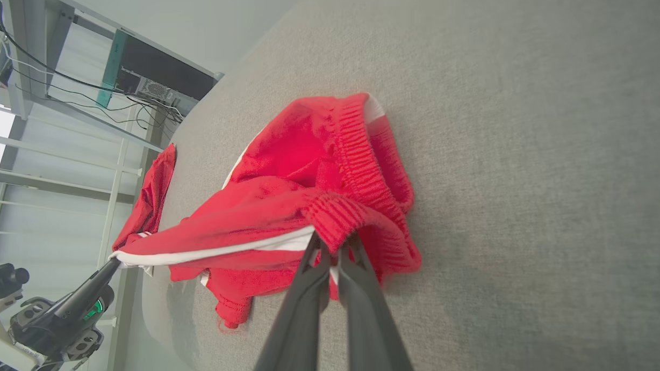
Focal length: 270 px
Is the gap between the camera and pixel [116, 212] smaller than 400 cm?
[A] No
[B] Yes
Answer:
B
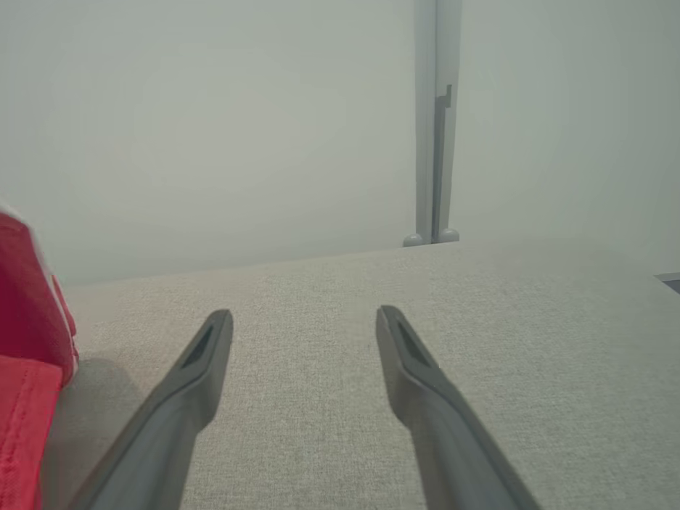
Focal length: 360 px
Is the gap between the camera and pixel [264, 136] smaller than 40 cm?
[A] No
[B] Yes
Answer:
A
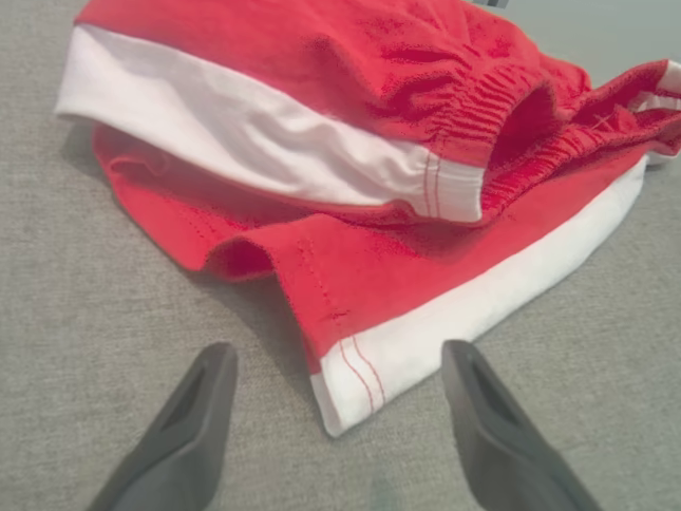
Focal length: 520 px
Is the gap between the camera and pixel [42, 230] smaller than 30 cm?
[A] Yes
[B] No
Answer:
A
